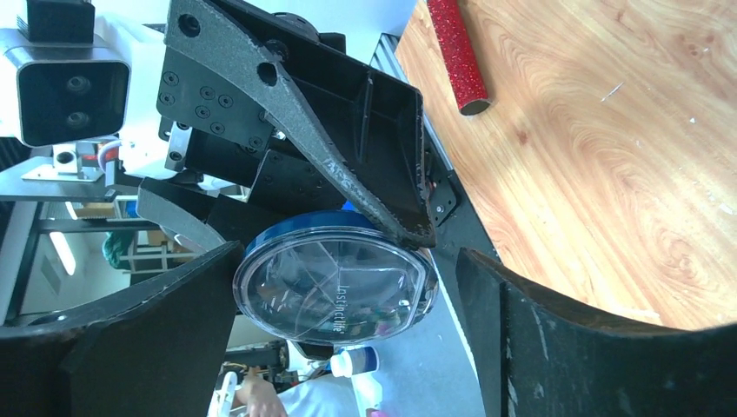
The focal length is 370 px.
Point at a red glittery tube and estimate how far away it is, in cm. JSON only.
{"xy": [461, 65], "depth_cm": 47.6}
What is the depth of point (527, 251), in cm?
42.3
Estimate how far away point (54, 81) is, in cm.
14.6
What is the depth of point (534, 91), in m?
0.41
